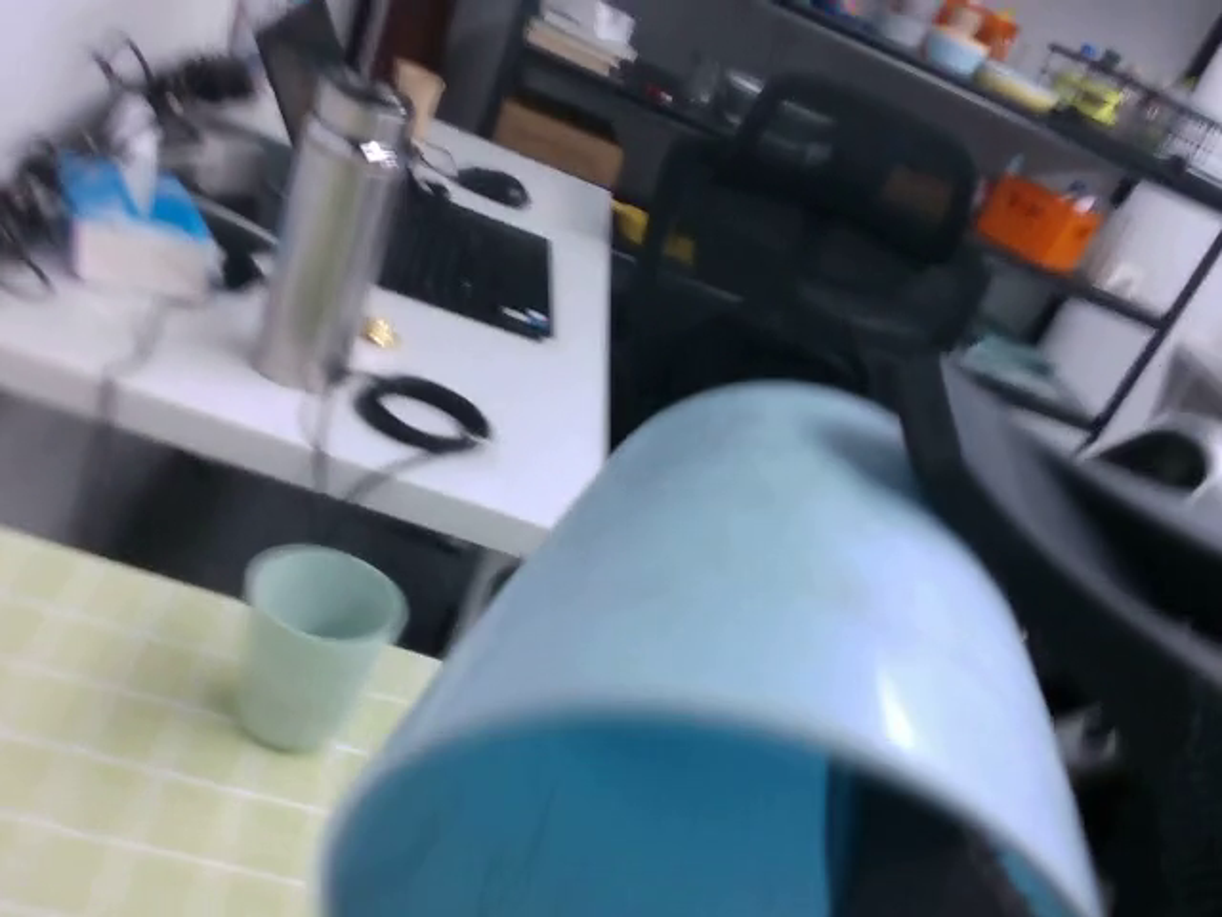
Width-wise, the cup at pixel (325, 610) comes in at 7.2 centimetres.
